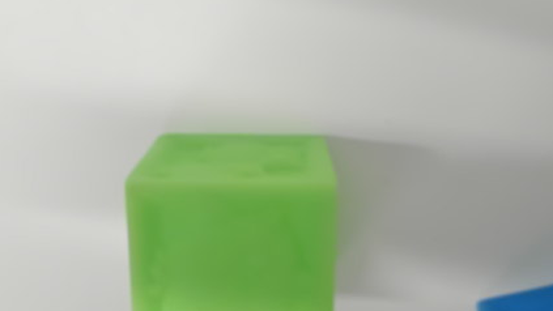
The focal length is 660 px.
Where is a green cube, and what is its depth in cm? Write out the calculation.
Position in the image: (233, 213)
Edge pixels: (131, 252), (335, 252)
Size in pixels = 335 - 131 = 204 px
Physical size ≈ 5.2 cm
Depth = focal length × physical size / size in pixels = 660 × 5.2 / 204 = 16.8 cm
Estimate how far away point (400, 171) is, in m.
0.22
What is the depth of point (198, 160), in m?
0.18
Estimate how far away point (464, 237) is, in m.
0.22
